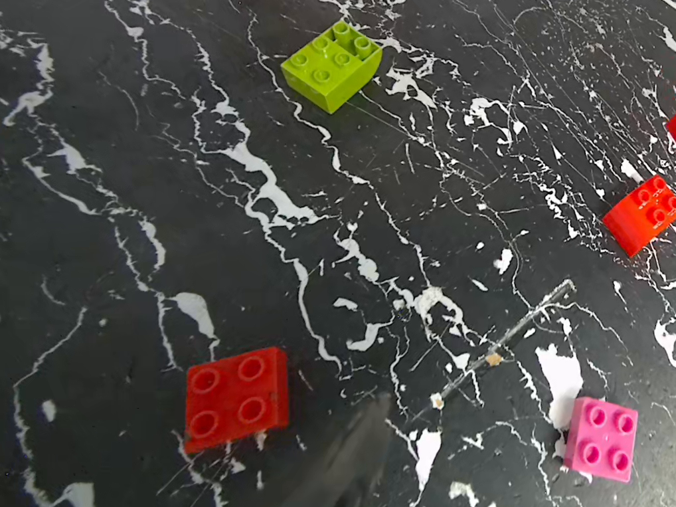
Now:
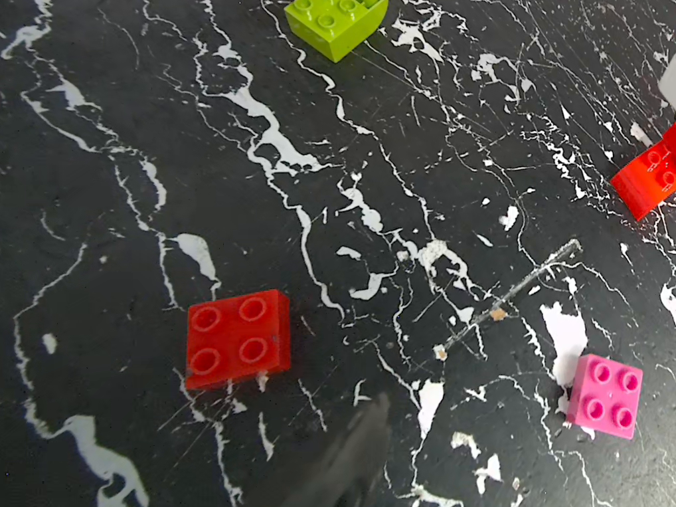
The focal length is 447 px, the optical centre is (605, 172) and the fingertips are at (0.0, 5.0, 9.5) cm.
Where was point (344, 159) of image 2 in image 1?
[341, 210]
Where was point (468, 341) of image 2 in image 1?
[464, 388]
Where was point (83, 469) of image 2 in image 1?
out of view
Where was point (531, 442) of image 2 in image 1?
[529, 488]
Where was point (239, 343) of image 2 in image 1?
[238, 403]
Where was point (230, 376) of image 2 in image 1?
[229, 437]
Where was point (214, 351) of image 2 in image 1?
[213, 412]
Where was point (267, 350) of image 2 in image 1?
[266, 409]
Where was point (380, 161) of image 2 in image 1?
[375, 210]
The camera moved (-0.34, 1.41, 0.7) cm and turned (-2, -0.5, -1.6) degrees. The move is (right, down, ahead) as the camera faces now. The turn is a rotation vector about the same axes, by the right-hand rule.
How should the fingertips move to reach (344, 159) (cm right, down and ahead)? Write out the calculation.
In image 1: (341, 210)
Lens distortion: small, but non-square pixels can throw off triangulation
Estimated depth ≈ 25.2 cm
Right of the camera = (x - centre x) · depth / focal length = (344 - 605) · 25.2 / 447 = -14.7 cm
Down from the camera = (y - centre y) · depth / focal length = (159 - 172) · 25.2 / 447 = -0.7 cm
From the fingertips = (right, down, depth) - fingertips = (-14.7, -0.7, 25.2) - (0.0, 5.0, 9.5) = (-14.7, -5.7, 15.7) cm
Between the fingers? no
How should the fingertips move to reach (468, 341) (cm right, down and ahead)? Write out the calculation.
In image 1: (464, 388)
Lens distortion: small, but non-square pixels can throw off triangulation
Estimated depth ≈ 23.6 cm
Right of the camera ≈ -7.2 cm
Down from the camera ≈ 8.4 cm
From the fingertips = (right, down, depth) - fingertips = (-7.2, 8.4, 23.6) - (0.0, 5.0, 9.5) = (-7.2, 3.4, 14.1) cm
Between the fingers? no
